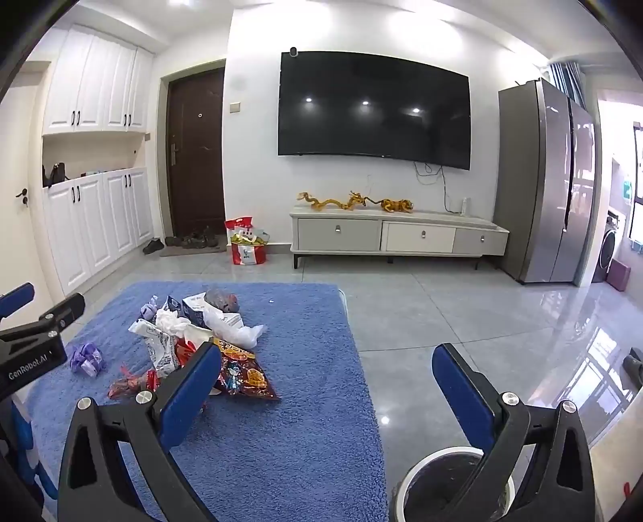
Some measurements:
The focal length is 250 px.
What's the as-the-crow-flies distance from the point at <245, 378> to point <417, 457>? Reply in plain English.
Answer: The distance is about 61.8 cm.
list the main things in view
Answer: A TV, a low cabinet with gold dragon-like ornaments, a fridge, white cupboards, a dark door, shoes, a red and white bag, a blue rug, a pile of wrappers, a bin and two grippers.
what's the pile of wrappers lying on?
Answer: The wrappers are lying on the blue rug.
Find the distance between point <500, 144> and the camera. Reply in plain English.
Answer: Looks like 161.2 cm.
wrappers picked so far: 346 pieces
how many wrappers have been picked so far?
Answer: 346 pieces have been picked so far.
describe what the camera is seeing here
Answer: A bright living room with a wall-mounted TV over a low cabinet, a blue rug with a pile of wrappers and packets on it, and black and blue grippers in the foreground.
